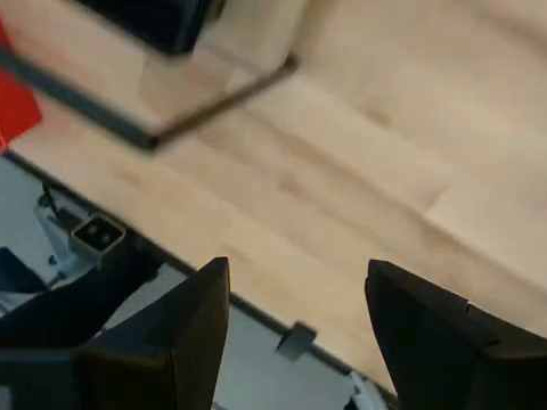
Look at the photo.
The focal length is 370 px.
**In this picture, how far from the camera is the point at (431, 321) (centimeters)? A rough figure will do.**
7

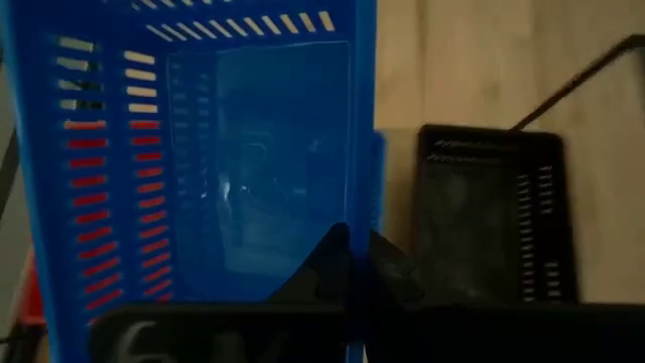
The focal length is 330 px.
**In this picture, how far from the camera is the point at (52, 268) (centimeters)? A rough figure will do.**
12

